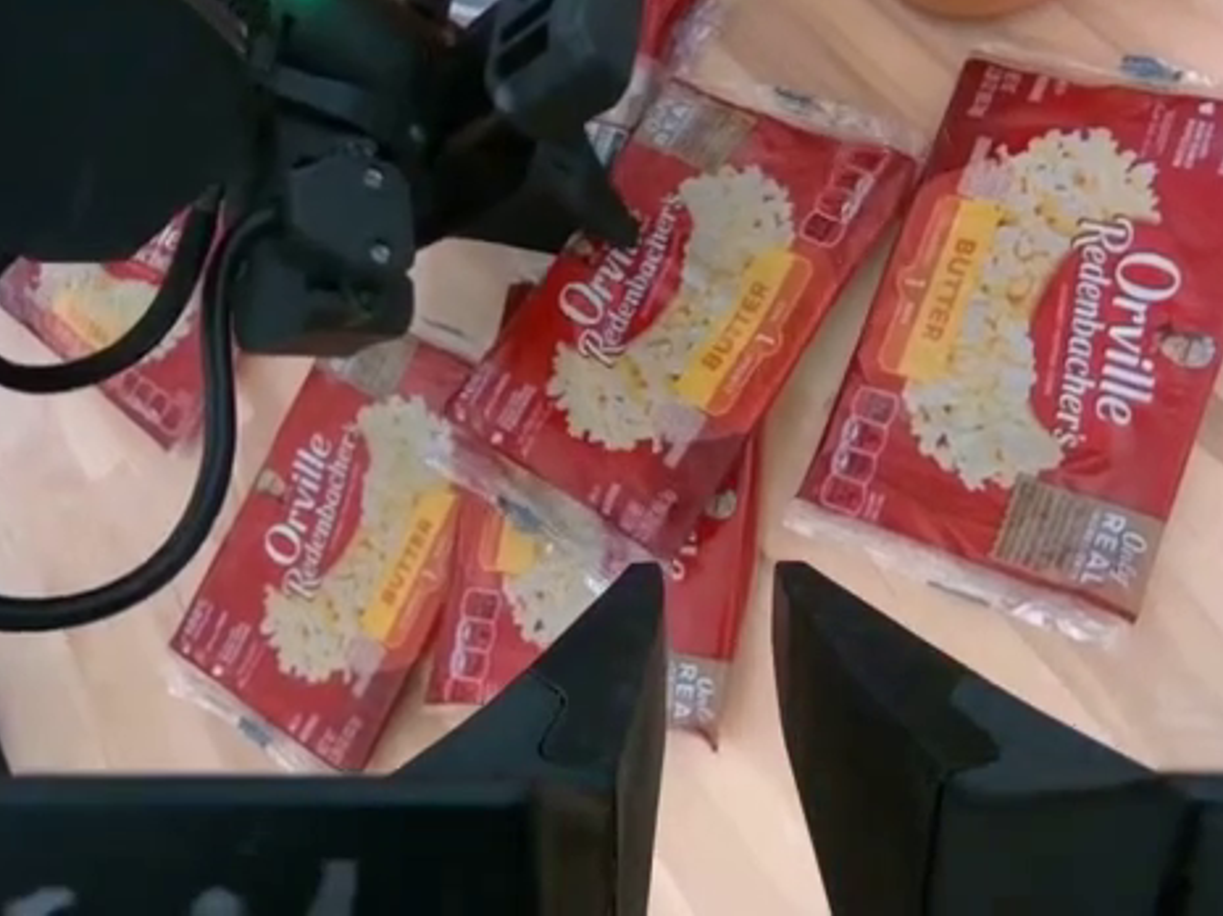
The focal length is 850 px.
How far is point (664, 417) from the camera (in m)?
0.281
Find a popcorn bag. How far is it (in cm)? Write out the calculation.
Position in the image: (1092, 214)
Endpoints: (956, 588), (1137, 82)
Apparent span = sqrt((1137 - 956)^2 + (588 - 82)^2) = 537 px
Real span: about 16.9 cm
Depth = focal length * real span / apparent span = 850 * 16.9 / 537 = 26.8 cm
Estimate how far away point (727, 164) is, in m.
0.302
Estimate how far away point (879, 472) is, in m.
0.273
